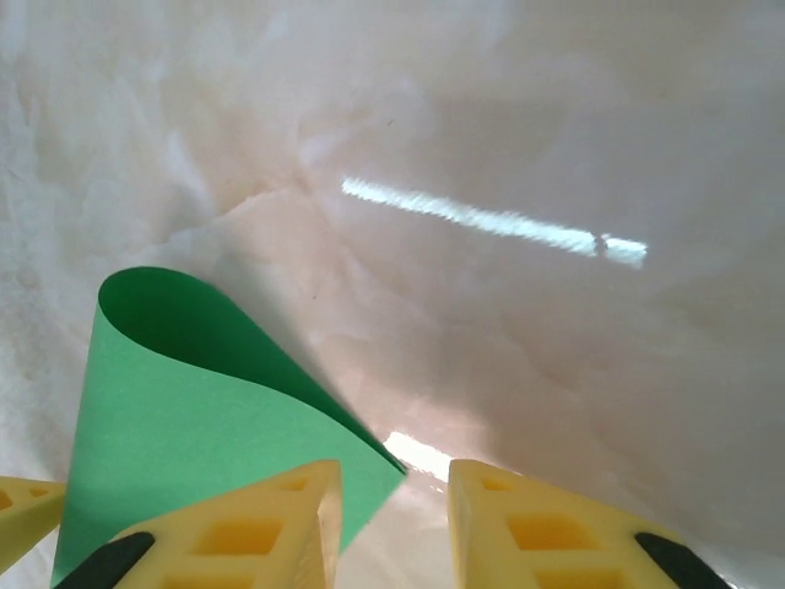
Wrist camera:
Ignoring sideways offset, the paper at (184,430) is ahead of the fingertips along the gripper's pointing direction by 0.032 m.
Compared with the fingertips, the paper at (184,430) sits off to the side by 0.056 m left.
